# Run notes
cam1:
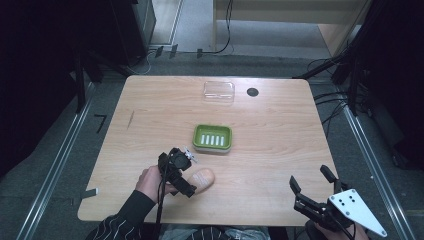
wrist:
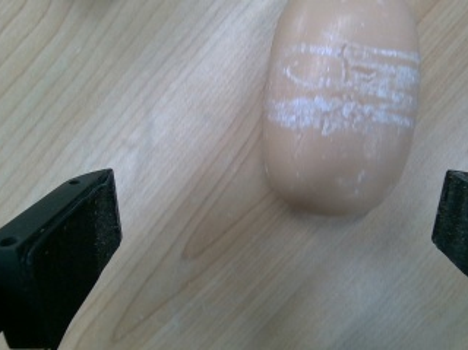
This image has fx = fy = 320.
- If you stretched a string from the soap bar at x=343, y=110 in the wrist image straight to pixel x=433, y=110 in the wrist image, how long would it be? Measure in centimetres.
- 5.5cm
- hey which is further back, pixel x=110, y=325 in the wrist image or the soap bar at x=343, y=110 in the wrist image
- pixel x=110, y=325 in the wrist image
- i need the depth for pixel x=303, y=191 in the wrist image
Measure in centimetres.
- 12.0cm
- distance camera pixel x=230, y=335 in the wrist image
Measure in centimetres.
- 14.6cm
